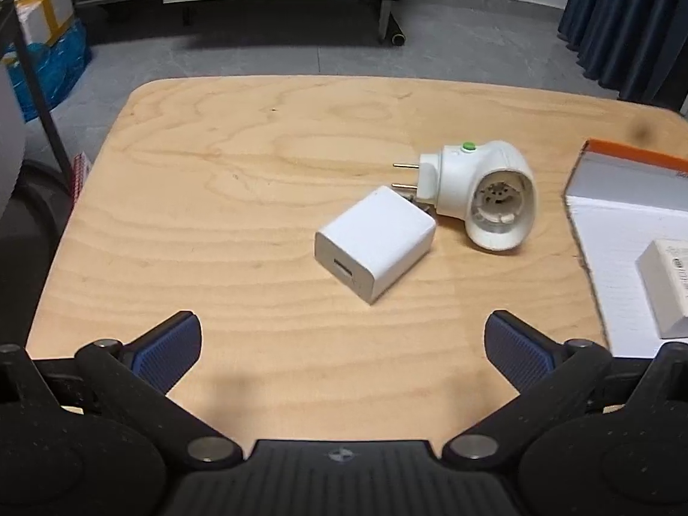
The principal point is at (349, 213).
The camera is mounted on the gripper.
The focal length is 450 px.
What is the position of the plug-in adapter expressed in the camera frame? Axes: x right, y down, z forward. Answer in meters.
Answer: 0.071, -0.011, 0.231
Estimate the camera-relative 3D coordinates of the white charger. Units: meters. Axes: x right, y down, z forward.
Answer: 0.015, 0.014, 0.216
